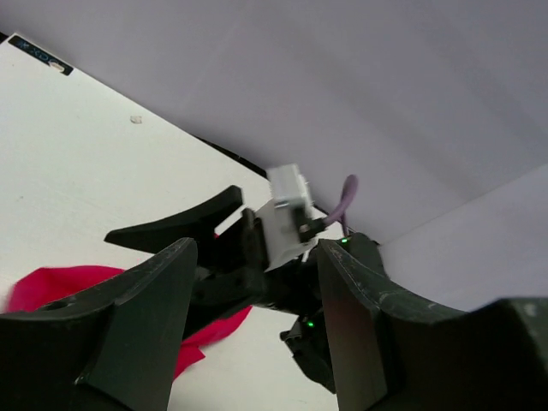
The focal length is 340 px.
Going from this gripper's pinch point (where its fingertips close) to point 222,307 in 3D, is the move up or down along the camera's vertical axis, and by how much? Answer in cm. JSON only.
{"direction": "down", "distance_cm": 5.8}

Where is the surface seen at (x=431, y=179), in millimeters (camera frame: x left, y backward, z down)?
(-467, -950, -83)

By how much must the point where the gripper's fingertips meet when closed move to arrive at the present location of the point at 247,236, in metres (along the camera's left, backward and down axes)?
(0.011, -0.129, 0.006)

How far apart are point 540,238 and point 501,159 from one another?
0.218 m

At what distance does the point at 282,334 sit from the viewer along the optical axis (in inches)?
14.07

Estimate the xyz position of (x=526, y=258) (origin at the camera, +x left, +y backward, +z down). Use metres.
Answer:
(-0.645, -0.829, 0.123)

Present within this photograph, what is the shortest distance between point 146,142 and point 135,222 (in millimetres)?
206

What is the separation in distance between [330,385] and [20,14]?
832 mm

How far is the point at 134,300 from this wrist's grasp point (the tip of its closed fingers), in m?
0.072

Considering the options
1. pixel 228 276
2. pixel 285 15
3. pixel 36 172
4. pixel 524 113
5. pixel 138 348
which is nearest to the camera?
pixel 138 348

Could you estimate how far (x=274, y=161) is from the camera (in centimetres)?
94.7

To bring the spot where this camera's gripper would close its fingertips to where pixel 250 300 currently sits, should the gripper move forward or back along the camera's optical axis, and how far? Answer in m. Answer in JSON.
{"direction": "forward", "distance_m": 0.096}

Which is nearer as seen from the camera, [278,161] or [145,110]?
[145,110]

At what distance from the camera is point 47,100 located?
63.1cm

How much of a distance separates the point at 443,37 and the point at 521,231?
1.779ft

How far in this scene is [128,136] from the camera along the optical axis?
712 millimetres

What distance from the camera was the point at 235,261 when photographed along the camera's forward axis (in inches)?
11.08

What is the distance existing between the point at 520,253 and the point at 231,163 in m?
0.773

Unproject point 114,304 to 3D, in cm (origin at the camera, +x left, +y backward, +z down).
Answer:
(3.5, -7.6, 2.2)

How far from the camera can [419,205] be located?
1.032m

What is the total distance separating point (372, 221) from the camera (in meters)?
1.108

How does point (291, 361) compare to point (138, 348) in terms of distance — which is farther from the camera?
point (291, 361)

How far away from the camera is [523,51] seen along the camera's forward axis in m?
0.670

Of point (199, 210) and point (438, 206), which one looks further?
point (438, 206)

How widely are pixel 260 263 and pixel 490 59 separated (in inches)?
28.42

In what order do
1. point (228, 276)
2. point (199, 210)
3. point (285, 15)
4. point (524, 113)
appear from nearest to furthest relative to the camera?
1. point (228, 276)
2. point (199, 210)
3. point (285, 15)
4. point (524, 113)

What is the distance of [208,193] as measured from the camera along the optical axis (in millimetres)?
778
